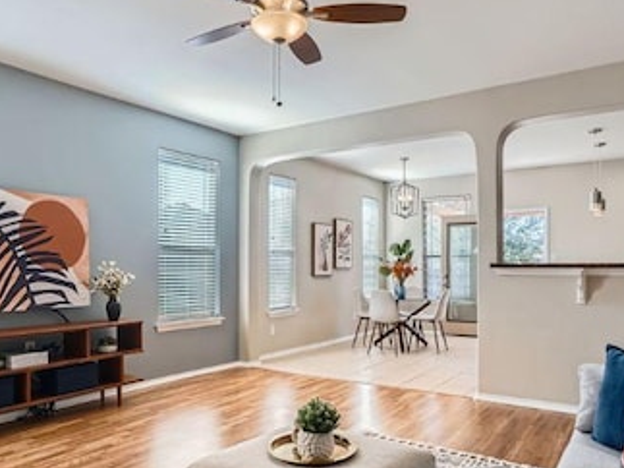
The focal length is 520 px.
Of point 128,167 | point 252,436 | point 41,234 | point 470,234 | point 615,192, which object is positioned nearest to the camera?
point 252,436

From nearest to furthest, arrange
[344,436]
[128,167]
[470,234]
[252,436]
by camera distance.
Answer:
[344,436] → [252,436] → [128,167] → [470,234]

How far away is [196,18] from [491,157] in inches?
108

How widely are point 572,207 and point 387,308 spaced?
11.7 ft

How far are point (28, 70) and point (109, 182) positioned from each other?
1.10m

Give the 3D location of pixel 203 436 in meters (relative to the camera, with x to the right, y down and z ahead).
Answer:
(-0.76, 1.43, 3.57)

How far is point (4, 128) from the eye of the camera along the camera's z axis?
4126 mm

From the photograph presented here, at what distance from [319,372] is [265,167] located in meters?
2.57

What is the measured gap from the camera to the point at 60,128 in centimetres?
451

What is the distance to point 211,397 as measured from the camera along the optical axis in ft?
15.2

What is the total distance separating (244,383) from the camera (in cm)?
521

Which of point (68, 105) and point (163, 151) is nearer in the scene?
point (68, 105)

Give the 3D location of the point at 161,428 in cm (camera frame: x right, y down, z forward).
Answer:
(-112, 144, 375)

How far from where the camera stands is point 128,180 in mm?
5026

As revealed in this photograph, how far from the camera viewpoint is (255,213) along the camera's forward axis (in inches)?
249

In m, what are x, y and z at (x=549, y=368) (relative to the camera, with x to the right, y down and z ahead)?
(2.01, 1.15, 4.37)

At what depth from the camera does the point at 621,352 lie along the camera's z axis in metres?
2.26

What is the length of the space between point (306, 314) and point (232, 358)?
60.5 inches

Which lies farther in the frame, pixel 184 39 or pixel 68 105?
pixel 68 105

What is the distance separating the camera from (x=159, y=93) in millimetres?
4850

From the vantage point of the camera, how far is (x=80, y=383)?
4.14 meters

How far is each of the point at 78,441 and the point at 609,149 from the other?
7.30 meters

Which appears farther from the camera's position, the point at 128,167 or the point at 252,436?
the point at 128,167
